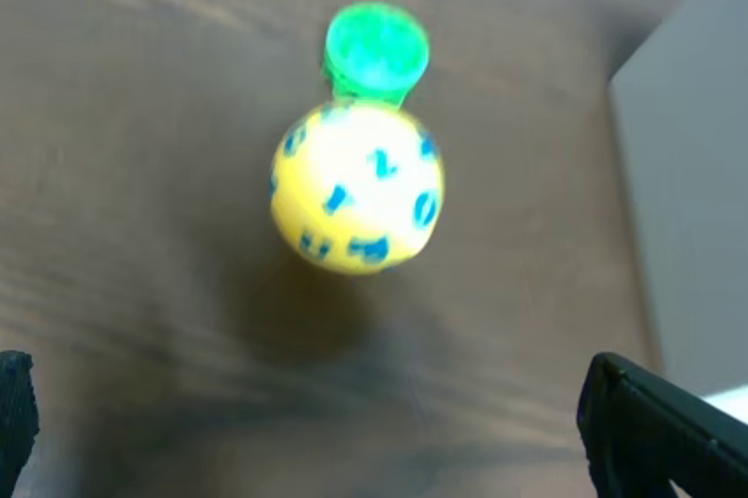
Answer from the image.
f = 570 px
Prompt: The small round green plastic toy right of jaws? True or false?
Response: true

Prompt: quick check: gripper to the left of the ball? True or false?
Response: true

Prompt: In image coordinates, must the ball move up or down to reach the small round green plastic toy?
Response: up

Prompt: Is the ball closer to the camera than the small round green plastic toy? Answer closer if so, farther if not.
Response: closer

